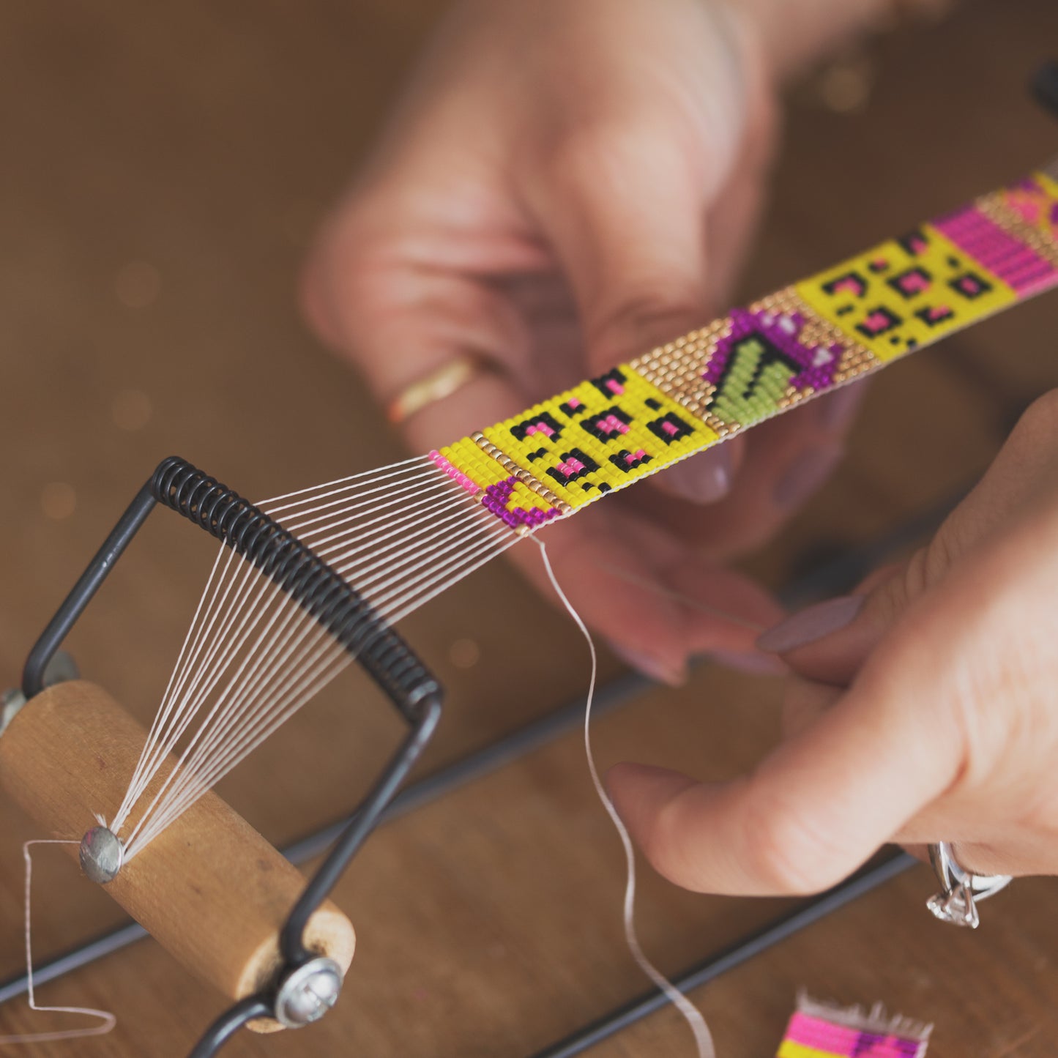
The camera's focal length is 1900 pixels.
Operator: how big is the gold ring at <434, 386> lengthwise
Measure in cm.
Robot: 2.3
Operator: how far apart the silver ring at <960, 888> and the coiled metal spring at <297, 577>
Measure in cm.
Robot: 11.5
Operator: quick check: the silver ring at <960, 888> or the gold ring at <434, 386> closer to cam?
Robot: silver ring
